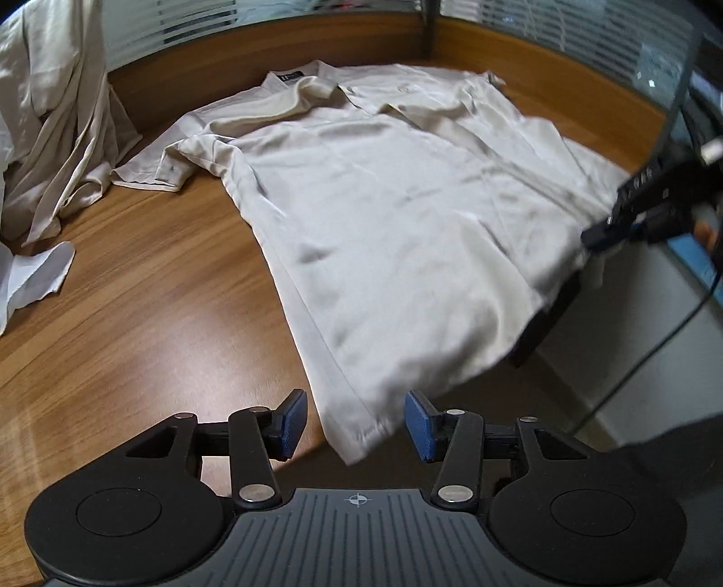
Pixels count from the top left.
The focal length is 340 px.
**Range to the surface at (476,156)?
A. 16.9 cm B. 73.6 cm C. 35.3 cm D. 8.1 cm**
C

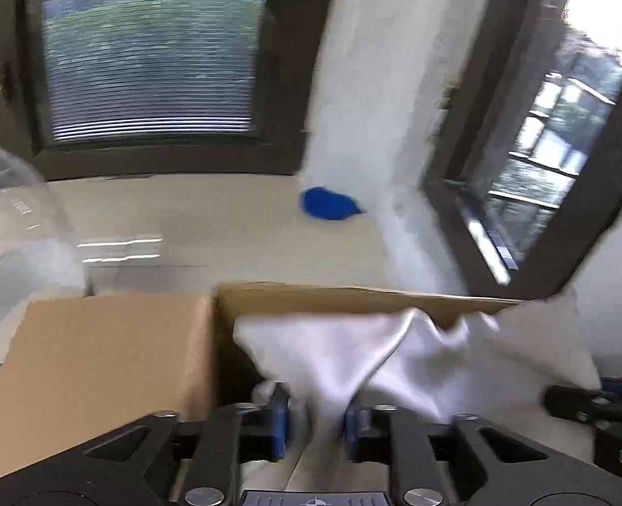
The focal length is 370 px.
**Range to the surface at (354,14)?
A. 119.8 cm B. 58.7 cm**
B

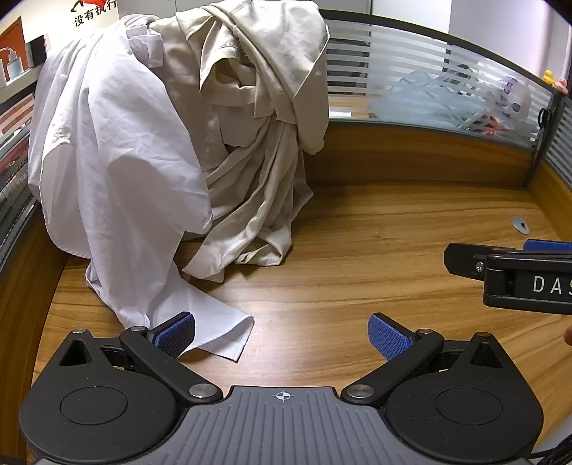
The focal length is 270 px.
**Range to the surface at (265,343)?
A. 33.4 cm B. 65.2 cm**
A

